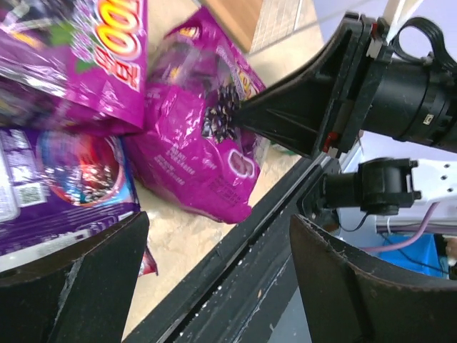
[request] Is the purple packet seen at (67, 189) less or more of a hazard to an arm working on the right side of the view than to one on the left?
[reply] less
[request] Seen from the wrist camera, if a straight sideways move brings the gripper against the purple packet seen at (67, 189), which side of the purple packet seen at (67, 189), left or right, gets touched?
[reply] right
